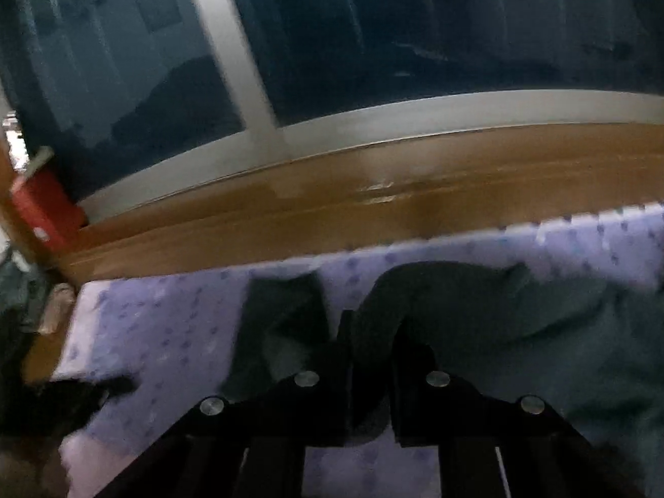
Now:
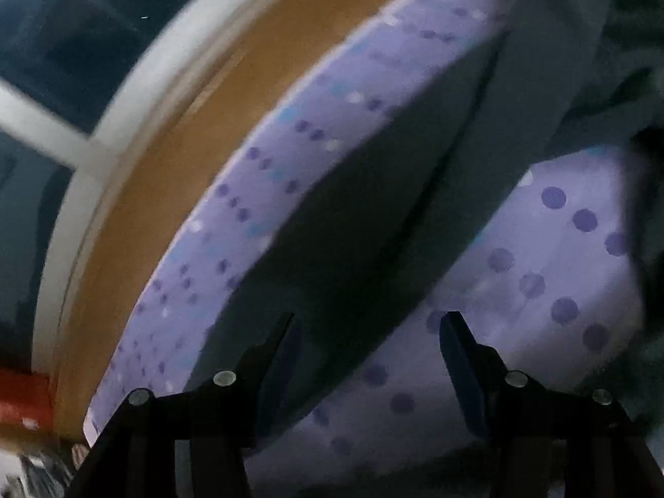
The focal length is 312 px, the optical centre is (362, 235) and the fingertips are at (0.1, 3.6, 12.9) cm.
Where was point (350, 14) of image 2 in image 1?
[518, 211]
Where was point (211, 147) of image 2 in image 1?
[365, 230]
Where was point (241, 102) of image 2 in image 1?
[409, 220]
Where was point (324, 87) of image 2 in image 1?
[465, 256]
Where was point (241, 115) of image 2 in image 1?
[401, 228]
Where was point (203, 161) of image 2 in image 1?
[349, 234]
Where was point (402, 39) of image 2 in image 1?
[535, 261]
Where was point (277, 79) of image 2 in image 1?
[443, 222]
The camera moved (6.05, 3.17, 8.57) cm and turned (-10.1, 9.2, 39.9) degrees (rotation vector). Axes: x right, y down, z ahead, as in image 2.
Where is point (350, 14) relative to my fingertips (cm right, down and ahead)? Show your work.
In image 1: (518, 211)
Lens distortion: too large to triangulate
Estimated depth ≈ 22.3 cm
Right of the camera ≈ -1.1 cm
Down from the camera ≈ -19.4 cm
From the fingertips = (right, down, depth) - fingertips = (-1.1, -19.4, 22.3) - (0.1, 3.6, 12.9) = (-1.2, -23.0, 9.4) cm
If I closed now, would that point be between the fingertips? no
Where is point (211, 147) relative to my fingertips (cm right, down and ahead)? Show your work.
In image 1: (365, 230)
Lens distortion: too large to triangulate
Estimated depth ≈ 23.4 cm
Right of the camera ≈ -12.8 cm
Down from the camera ≈ -7.4 cm
From the fingertips = (right, down, depth) - fingertips = (-12.8, -7.4, 23.4) - (0.1, 3.6, 12.9) = (-12.9, -11.0, 10.5) cm
If I closed now, would that point be between the fingertips? no
